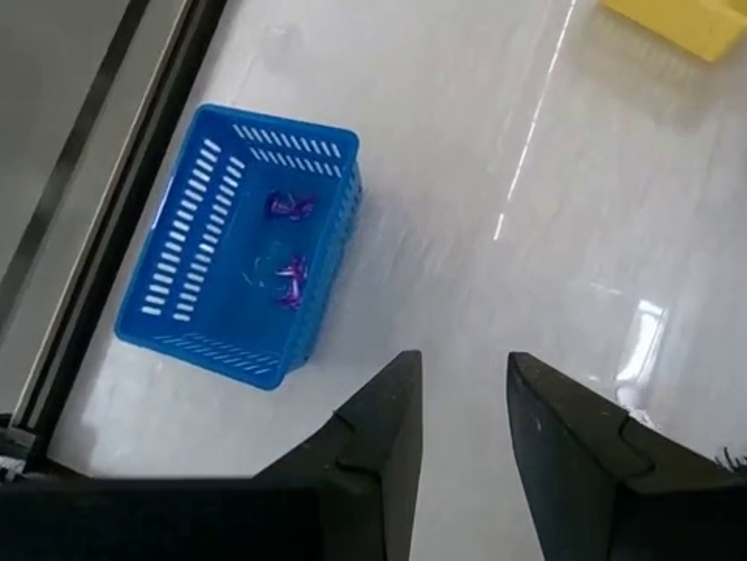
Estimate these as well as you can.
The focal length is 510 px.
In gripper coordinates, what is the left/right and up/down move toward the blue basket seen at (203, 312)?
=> 158 mm left, then 78 mm down
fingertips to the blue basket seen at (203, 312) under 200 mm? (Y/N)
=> N
